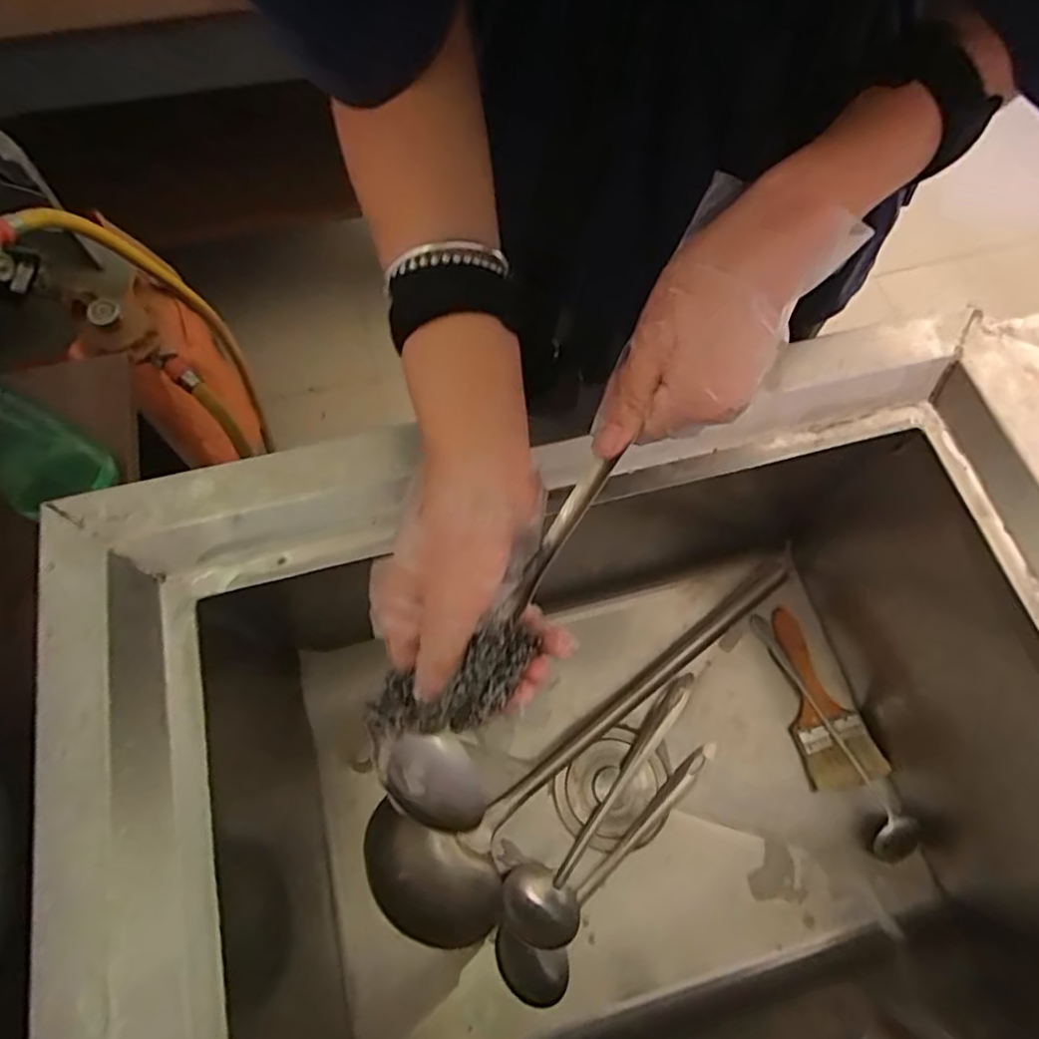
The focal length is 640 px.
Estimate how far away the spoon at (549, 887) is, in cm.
59.5
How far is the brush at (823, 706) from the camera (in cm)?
63.9
